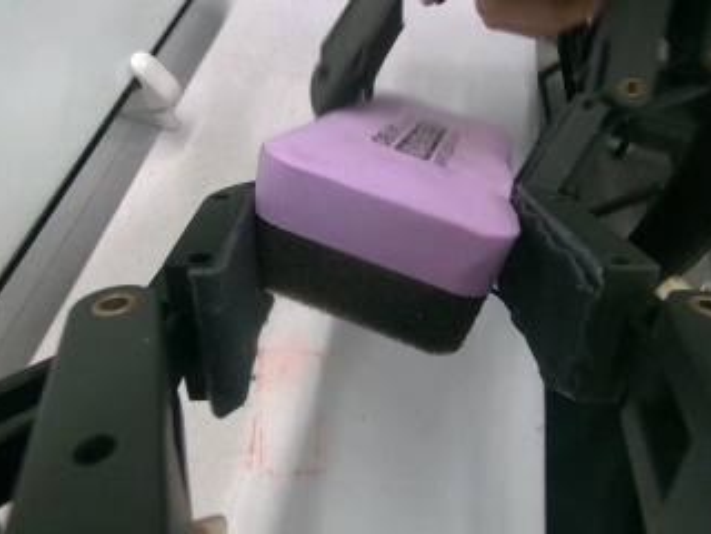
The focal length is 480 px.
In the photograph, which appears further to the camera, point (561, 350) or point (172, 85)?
point (172, 85)

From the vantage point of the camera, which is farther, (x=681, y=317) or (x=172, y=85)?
(x=172, y=85)

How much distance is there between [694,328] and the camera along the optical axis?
6.8 centimetres

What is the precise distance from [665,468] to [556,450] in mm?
147

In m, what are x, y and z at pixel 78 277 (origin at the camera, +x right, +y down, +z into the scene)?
(-0.105, 0.004, 0.180)

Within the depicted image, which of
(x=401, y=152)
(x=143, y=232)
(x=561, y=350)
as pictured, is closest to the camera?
(x=561, y=350)

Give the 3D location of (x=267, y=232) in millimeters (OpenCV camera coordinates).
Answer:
(-18, -7, 98)

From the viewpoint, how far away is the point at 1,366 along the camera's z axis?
15.9 cm

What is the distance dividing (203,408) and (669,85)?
6.91 inches

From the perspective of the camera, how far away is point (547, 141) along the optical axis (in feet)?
0.43

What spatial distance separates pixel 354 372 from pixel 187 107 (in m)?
0.15

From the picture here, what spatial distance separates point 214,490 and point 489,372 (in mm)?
113

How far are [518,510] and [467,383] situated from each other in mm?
48

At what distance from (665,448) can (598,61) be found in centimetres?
10.7

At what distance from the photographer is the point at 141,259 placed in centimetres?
18.9

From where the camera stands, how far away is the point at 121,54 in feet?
0.63

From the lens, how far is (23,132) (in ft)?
0.51

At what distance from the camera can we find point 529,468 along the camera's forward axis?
18.2cm

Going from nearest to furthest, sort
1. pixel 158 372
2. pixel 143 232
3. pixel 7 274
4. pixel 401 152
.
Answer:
1. pixel 158 372
2. pixel 401 152
3. pixel 7 274
4. pixel 143 232

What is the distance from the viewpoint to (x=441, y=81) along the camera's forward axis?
285 mm

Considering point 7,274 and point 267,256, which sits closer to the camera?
point 267,256

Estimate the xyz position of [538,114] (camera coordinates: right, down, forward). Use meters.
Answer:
(0.109, -0.090, 0.285)

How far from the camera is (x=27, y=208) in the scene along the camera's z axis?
0.16 meters
